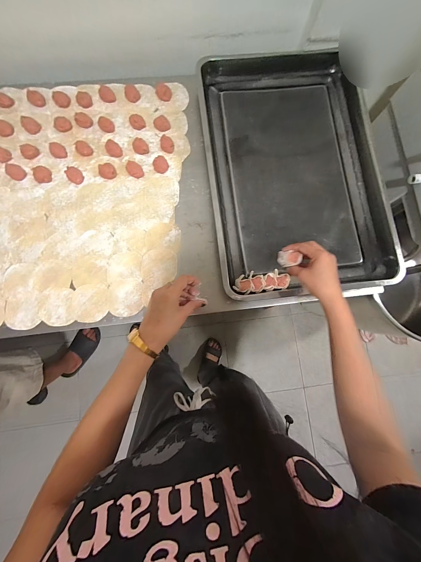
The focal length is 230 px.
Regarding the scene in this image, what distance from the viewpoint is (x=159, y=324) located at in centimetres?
34.6

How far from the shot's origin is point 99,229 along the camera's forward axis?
0.515 metres

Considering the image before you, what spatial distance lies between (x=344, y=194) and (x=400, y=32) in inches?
15.03

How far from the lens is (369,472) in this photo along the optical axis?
300mm

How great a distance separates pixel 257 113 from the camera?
590mm

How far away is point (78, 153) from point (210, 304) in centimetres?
45.9

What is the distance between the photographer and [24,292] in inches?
19.08

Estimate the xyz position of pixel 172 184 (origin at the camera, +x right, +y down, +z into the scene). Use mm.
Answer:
(-90, -225, 539)

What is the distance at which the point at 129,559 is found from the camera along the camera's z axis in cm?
14.7

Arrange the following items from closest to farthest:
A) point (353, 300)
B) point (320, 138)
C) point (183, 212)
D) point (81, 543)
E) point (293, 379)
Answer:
point (81, 543)
point (183, 212)
point (320, 138)
point (353, 300)
point (293, 379)

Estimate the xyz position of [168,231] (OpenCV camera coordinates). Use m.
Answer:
(-0.094, -0.113, 0.522)

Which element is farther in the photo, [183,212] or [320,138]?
[320,138]

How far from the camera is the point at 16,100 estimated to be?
0.534 meters

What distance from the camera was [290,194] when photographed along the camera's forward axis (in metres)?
0.557

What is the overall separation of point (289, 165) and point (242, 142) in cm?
13.0

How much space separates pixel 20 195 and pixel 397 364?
5.805 ft

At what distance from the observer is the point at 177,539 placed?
15.4cm

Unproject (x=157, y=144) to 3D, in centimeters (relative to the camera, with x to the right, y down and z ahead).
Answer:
(-12.7, -32.3, 54.8)

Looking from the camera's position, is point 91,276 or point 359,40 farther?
point 359,40

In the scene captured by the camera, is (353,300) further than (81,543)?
Yes

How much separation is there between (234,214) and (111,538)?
1.708ft

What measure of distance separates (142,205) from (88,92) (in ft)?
1.014

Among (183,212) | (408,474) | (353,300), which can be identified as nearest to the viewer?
(408,474)
